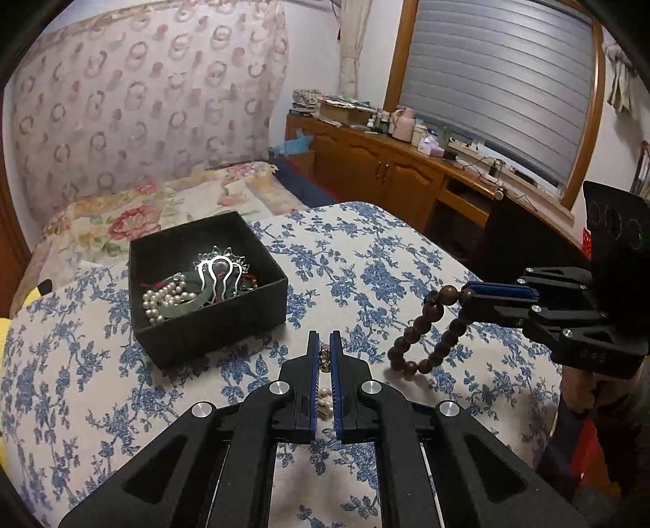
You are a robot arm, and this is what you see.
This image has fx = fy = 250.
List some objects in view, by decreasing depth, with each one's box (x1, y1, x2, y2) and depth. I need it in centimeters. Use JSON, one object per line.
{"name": "cardboard box", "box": [286, 150, 314, 178], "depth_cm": 176.8}
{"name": "blue plastic bag", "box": [271, 129, 314, 156], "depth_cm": 173.2}
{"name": "cardboard box", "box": [318, 101, 374, 126], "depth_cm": 146.8}
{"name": "wooden cabinet", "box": [379, 156, 444, 232], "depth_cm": 131.9}
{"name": "black box", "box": [129, 212, 288, 368], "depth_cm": 22.4}
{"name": "pearl bracelet", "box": [142, 273, 197, 325], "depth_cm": 22.4}

